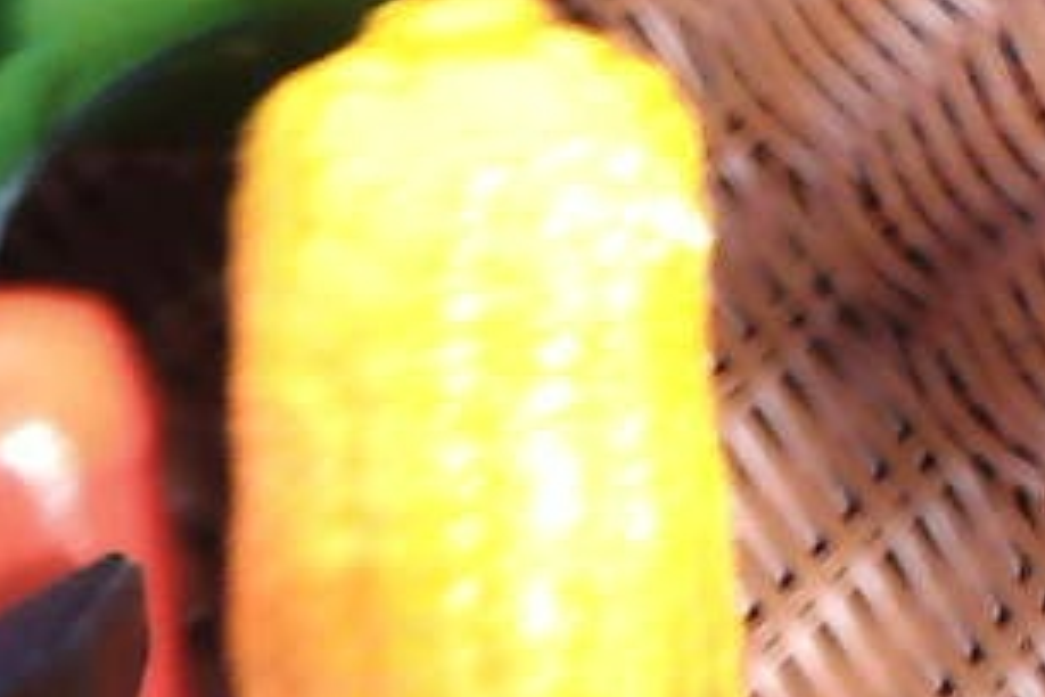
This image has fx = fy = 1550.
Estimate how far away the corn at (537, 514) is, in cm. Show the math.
Actual size ≈ 4.4 cm
Endpoints: (230, 537), (730, 501)
Size in pixels = √((730 − 230)² + (537 − 501)²) = 501 px
Distance from the camera = focal length × actual size / size in pixels = 1550 × 4.4 / 501 = 13.6 cm
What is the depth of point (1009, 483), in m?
0.178
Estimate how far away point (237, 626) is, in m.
0.136
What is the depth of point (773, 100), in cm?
17.6
